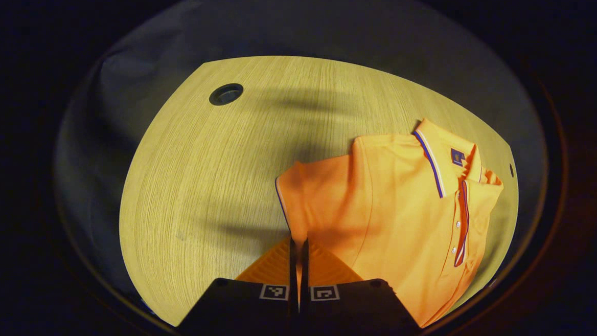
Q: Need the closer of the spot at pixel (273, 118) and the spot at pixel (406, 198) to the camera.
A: The spot at pixel (406, 198)
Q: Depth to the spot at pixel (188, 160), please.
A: Approx. 18.0 centimetres
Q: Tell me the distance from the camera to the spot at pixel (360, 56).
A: Approx. 22.1 centimetres
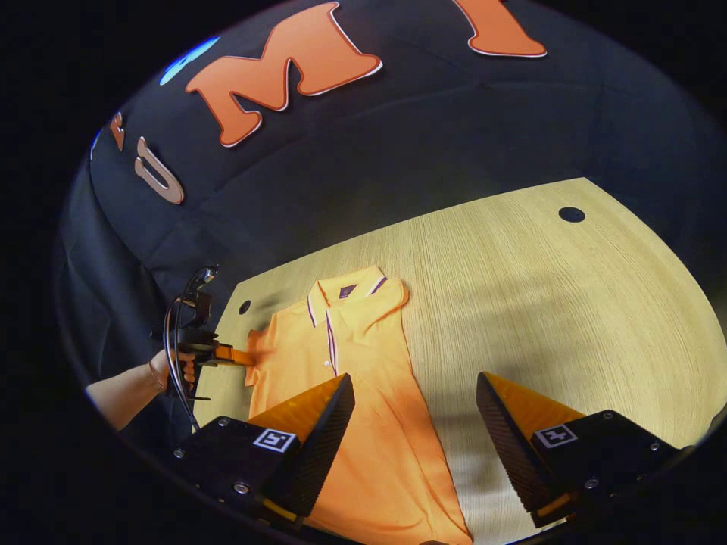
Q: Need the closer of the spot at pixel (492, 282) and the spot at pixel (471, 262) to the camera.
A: The spot at pixel (492, 282)
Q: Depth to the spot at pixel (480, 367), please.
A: Approx. 23.9 centimetres
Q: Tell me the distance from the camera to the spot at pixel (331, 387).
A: Approx. 12.8 centimetres
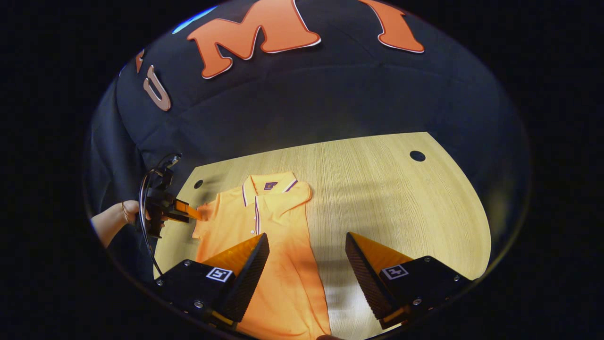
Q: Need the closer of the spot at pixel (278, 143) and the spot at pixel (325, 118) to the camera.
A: The spot at pixel (325, 118)
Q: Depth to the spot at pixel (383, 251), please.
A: Approx. 9.4 centimetres
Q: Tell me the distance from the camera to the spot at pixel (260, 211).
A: Approx. 35.5 centimetres
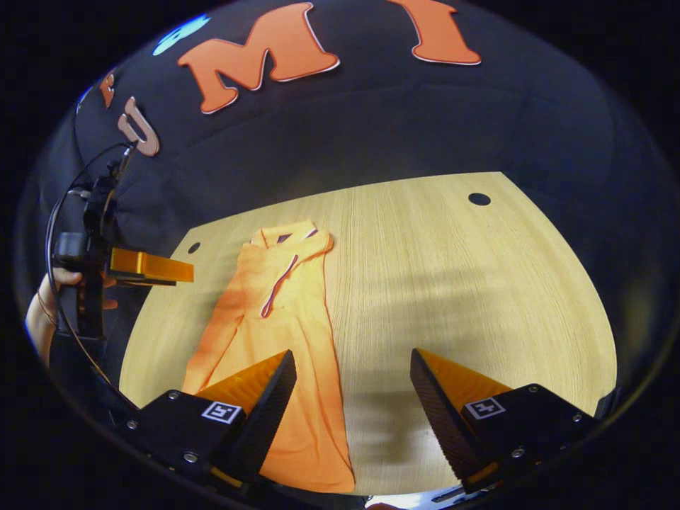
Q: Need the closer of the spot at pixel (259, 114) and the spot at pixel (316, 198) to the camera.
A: The spot at pixel (259, 114)
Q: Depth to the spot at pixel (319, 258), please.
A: Approx. 42.7 centimetres
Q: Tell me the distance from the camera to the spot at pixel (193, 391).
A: Approx. 24.9 centimetres
